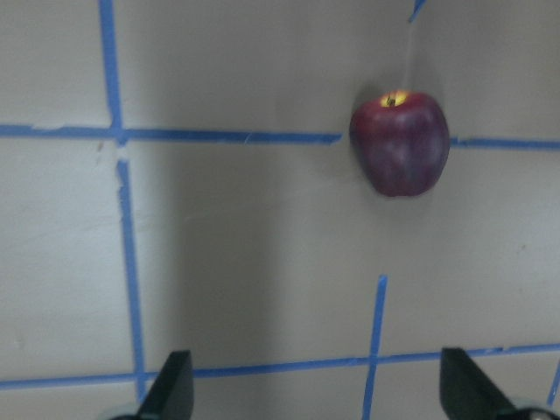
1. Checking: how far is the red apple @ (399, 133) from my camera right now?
0.296 m.
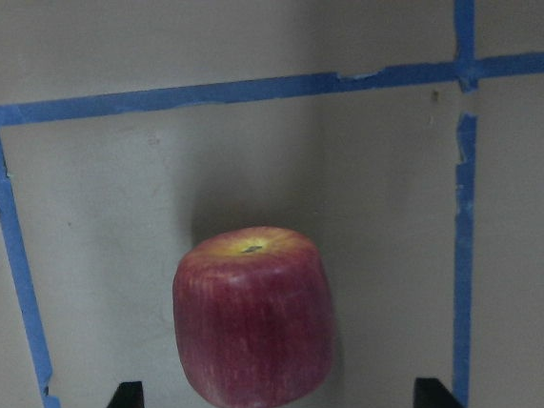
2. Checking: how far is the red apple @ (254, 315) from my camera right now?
0.171 m.
